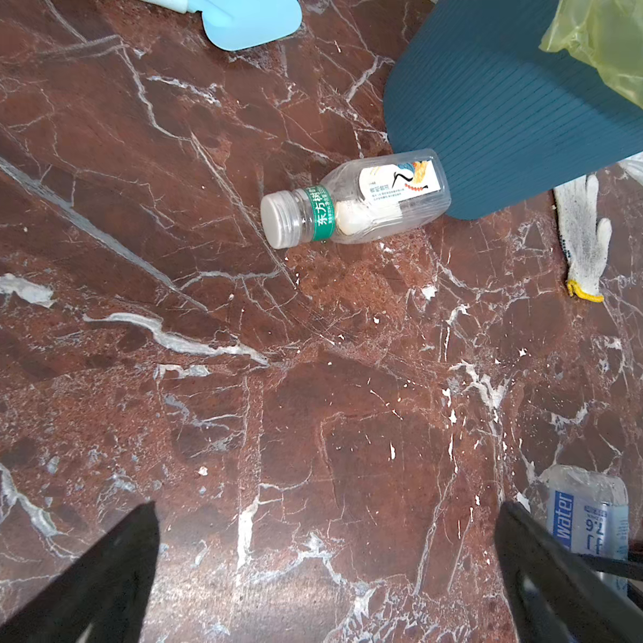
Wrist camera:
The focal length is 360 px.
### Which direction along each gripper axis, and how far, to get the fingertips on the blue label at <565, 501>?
Right: 26.9 cm / down: 25.9 cm / forward: 20.9 cm.

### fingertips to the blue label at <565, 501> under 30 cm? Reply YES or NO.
NO.

